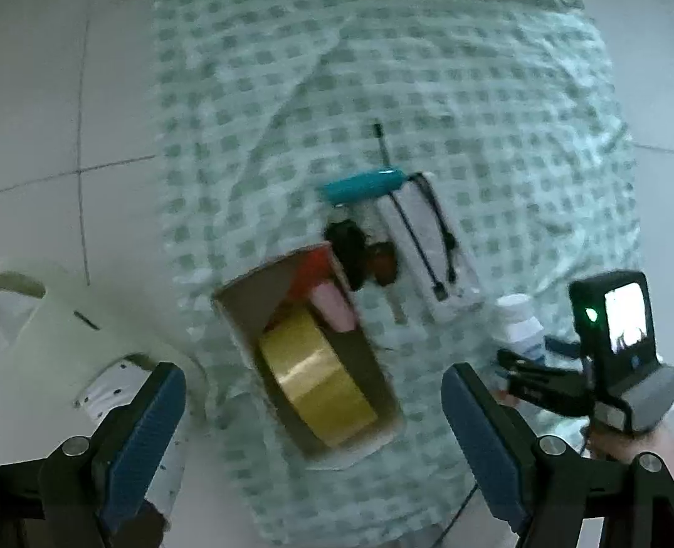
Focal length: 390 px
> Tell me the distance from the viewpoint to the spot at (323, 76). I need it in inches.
roughly 13.3 in
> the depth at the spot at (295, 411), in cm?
roughly 25.1 cm
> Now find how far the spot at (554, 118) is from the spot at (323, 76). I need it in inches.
roughly 10.9 in
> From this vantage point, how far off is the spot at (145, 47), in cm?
roughly 31.4 cm
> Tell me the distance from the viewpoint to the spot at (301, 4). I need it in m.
roughly 0.325 m
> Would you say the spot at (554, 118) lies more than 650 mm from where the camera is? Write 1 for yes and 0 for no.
0
